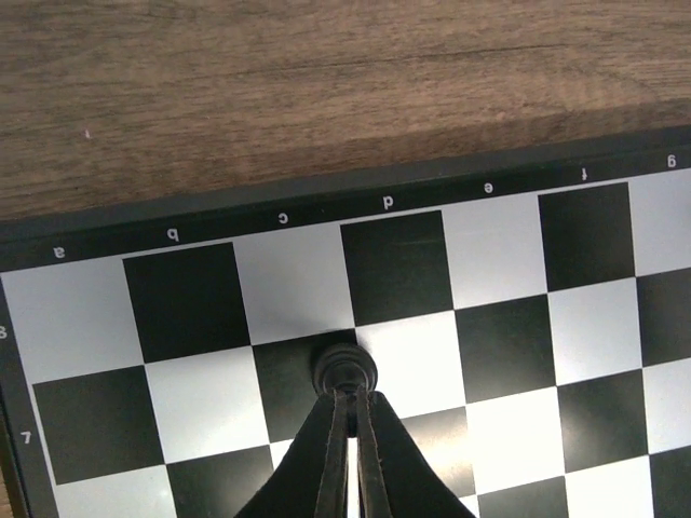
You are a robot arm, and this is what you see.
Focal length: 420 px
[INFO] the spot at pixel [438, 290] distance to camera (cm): 13.1
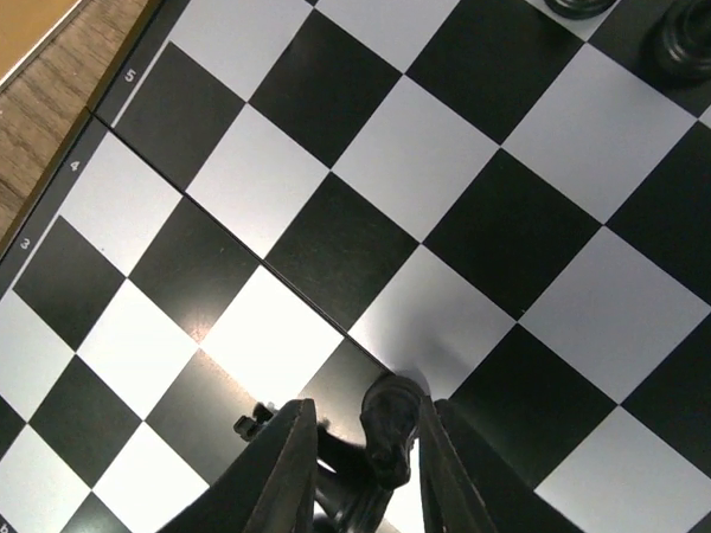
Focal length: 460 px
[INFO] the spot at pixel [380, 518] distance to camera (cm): 11.6
